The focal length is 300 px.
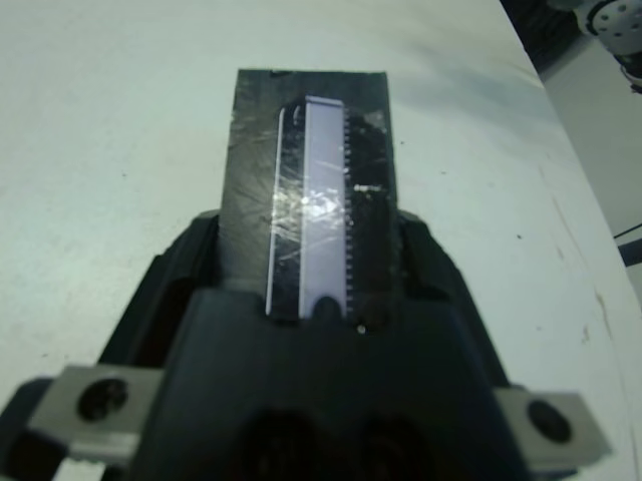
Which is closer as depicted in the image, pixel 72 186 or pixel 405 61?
pixel 72 186

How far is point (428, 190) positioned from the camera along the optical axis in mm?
188

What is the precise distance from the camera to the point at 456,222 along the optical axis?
185 millimetres

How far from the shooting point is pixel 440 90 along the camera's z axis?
25.8cm

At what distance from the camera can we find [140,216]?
0.118 m

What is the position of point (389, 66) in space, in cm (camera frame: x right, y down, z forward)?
(7.0, -14.8, 24.8)

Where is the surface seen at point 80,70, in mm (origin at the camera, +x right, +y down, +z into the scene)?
(-113, -86, 146)

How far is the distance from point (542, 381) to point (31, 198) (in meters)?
0.239

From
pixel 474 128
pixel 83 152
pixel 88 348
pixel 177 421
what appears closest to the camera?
pixel 177 421

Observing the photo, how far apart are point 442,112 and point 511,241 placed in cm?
11.7

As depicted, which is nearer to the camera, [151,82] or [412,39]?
[151,82]

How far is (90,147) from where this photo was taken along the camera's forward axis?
0.127 metres

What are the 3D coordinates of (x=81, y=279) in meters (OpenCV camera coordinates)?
(-0.077, 0.013, 0.101)

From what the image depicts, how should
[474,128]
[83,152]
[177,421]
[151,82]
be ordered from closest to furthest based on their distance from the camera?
1. [177,421]
2. [83,152]
3. [151,82]
4. [474,128]

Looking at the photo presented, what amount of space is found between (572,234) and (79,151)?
1.055 ft

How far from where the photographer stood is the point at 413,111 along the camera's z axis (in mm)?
227

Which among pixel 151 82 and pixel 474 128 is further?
pixel 474 128

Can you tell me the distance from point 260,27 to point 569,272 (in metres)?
0.280

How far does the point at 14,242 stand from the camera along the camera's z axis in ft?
0.328

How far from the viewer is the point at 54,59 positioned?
144 millimetres

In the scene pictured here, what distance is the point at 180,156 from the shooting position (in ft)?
0.463

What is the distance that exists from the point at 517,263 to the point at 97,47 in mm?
276

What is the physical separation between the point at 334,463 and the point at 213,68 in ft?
0.664
